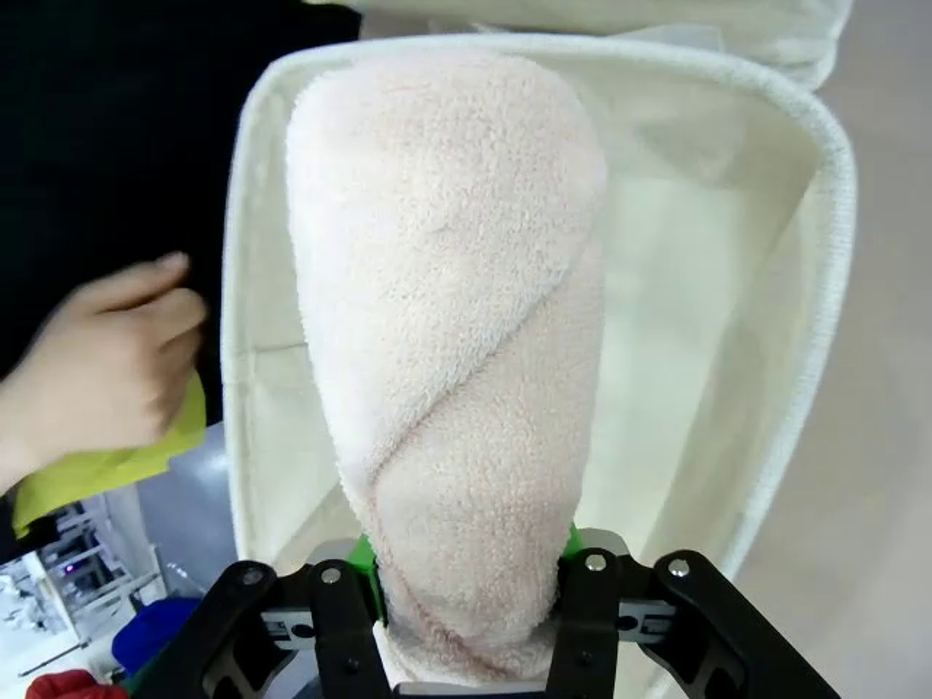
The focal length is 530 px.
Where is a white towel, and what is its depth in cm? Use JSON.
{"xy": [447, 168], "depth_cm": 8.2}
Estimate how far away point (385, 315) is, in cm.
9.1
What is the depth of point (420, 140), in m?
0.08
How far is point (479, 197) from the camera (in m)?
0.08
